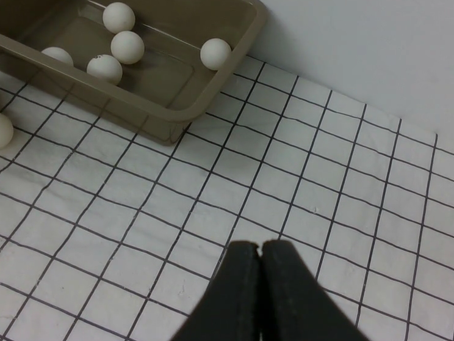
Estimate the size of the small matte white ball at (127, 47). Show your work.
Real size ≈ 4.0 cm
Opposite edges: (110, 47), (144, 47)
Apparent size = 144 − 110 = 34 px
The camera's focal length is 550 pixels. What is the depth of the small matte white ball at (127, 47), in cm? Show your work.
Depth = focal length × real size ÷ apparent size = 550 × 4.0 ÷ 34 = 64.7 cm
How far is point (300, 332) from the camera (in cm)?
8.0
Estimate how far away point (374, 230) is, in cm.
60.1
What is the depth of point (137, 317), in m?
0.50
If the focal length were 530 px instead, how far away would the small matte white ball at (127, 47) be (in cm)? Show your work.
Depth = focal length × real size ÷ apparent size = 530 × 4.0 ÷ 34 = 62.4 cm
